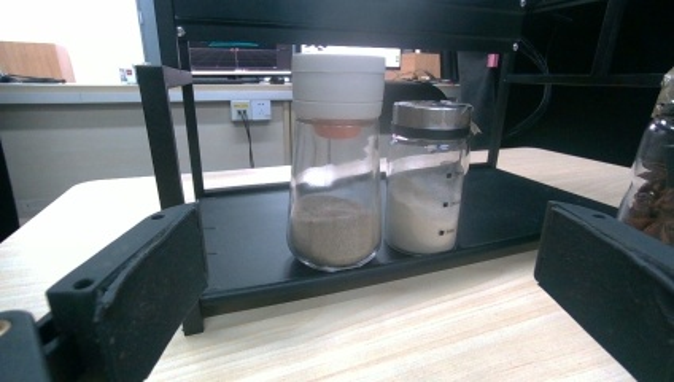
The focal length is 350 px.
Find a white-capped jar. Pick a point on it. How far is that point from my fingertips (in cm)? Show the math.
Where the fingertips would meet: at (366, 215), depth ~ 11.4 cm
White-capped jar: at (336, 159), depth ~ 23.6 cm
Ahead = object depth - fingertip depth = 23.6 - 11.4 = 12.2 cm
Right of the fingertips ~ -1.0 cm
Down from the fingertips ~ -2.9 cm
Straight-line distance = sqrt(ahead**2 + right**2 + down**2) = sqrt(12.2**2 + (-1.0)**2 + (-2.9)**2) = 12.6 cm
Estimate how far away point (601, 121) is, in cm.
145.8
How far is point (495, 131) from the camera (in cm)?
57.1
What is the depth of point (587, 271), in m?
0.077
